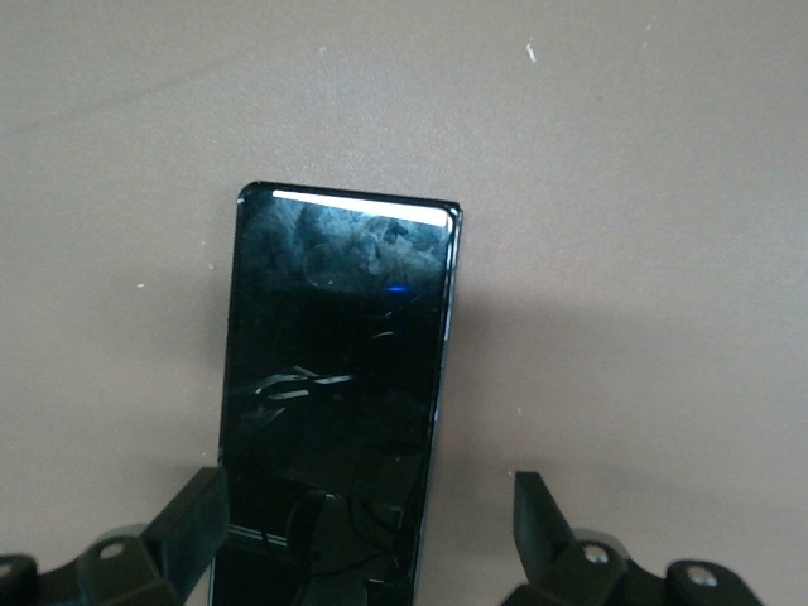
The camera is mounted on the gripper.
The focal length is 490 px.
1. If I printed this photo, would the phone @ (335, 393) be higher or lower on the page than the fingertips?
higher
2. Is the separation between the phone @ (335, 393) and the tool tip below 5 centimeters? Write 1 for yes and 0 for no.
1
